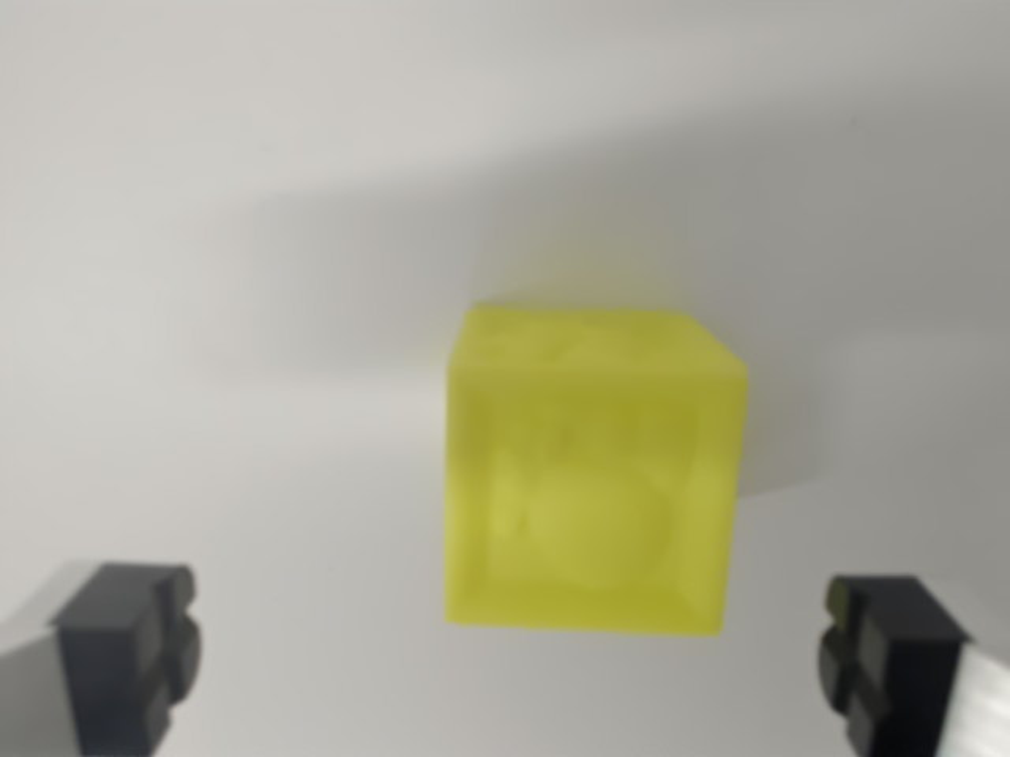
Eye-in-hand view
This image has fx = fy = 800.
In this image, the depth of the yellow cube is roughly 14.6 centimeters.
The true width of the yellow cube is 5.3 centimeters.
